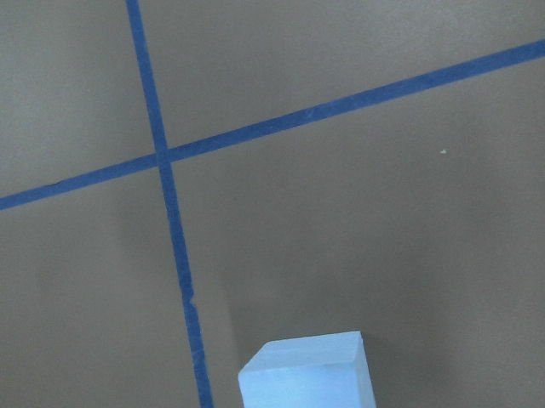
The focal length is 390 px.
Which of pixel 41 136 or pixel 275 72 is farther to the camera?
pixel 41 136

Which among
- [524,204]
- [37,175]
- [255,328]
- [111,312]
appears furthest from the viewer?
[37,175]

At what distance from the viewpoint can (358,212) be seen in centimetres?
24.8

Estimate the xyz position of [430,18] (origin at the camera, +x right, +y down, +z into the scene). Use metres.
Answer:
(0.098, -0.115, 0.244)

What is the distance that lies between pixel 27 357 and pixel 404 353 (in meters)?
0.282

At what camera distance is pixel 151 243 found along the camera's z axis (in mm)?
285

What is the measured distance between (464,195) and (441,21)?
0.357 feet

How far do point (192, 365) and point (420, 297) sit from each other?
15.8cm

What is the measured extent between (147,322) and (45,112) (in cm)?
18.9

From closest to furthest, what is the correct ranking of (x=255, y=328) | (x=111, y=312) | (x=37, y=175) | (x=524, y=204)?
1. (x=524, y=204)
2. (x=255, y=328)
3. (x=111, y=312)
4. (x=37, y=175)

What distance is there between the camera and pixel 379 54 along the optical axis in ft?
0.824

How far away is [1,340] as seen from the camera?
0.314 meters

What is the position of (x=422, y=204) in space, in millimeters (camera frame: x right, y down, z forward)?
(91, 1, 238)

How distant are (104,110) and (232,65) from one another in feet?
0.355

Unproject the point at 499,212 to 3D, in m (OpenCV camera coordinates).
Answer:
(0.131, 0.006, 0.227)

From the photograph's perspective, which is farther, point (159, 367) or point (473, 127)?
point (159, 367)

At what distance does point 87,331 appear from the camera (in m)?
0.294

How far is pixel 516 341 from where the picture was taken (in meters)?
0.221

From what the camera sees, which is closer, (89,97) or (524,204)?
(524,204)

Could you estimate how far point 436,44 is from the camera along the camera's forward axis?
0.795 ft

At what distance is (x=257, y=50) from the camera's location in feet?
0.896

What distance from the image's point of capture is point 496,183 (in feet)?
0.749

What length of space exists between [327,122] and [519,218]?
126 mm
